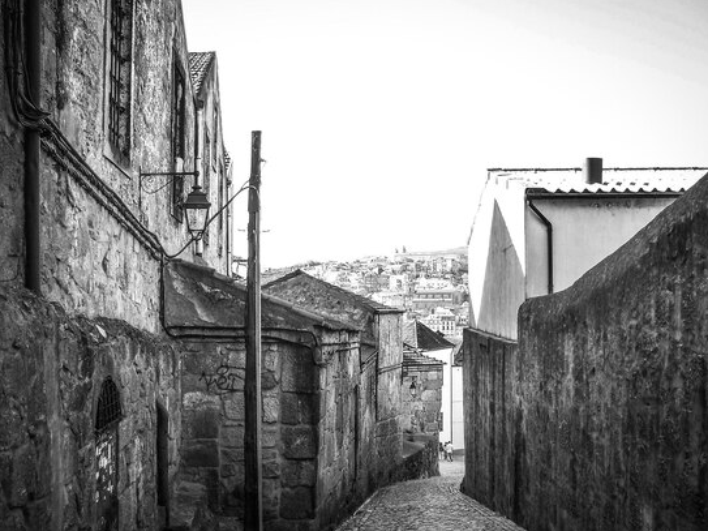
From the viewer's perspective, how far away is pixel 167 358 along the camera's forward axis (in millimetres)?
9356

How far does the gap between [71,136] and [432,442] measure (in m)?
26.0

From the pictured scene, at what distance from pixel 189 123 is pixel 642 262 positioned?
25.0ft

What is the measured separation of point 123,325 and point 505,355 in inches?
308

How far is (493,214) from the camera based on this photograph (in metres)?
17.0

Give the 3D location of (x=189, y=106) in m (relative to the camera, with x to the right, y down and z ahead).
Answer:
(-2.46, -2.38, 12.29)

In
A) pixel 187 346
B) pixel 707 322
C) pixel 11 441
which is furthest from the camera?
pixel 187 346

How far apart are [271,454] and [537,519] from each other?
3.68m

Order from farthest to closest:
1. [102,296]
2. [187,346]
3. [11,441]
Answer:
[187,346], [102,296], [11,441]

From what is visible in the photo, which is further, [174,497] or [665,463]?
[174,497]

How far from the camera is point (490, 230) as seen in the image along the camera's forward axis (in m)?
17.5

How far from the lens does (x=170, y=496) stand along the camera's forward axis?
8900 millimetres

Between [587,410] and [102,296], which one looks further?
[587,410]

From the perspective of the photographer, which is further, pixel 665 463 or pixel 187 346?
pixel 187 346

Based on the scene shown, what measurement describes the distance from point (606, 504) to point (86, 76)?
238 inches

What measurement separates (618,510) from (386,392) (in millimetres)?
15417

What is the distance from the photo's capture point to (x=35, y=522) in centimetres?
469

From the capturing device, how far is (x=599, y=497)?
8.03 m

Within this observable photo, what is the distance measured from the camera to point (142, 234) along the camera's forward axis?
862 centimetres

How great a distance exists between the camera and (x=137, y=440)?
7623 mm

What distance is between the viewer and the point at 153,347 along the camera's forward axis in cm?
852

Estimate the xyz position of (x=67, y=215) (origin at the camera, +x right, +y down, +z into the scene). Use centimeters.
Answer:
(-209, -36, 594)

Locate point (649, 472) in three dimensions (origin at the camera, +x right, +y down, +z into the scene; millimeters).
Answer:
(2401, 1682, 6609)
